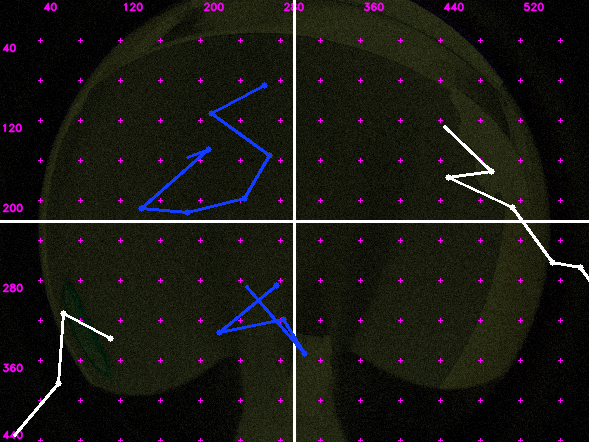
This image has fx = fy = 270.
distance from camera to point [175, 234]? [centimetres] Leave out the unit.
8
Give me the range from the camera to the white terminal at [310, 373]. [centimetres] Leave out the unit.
6
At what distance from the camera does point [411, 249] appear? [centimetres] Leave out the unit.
8
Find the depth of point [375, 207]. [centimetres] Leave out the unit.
8
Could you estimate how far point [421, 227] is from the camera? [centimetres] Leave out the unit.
8
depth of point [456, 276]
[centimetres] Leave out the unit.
8
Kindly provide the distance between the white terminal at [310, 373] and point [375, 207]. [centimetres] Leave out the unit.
5
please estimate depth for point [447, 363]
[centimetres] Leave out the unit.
8
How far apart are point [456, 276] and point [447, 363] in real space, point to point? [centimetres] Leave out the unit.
5
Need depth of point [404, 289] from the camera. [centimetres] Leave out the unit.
8
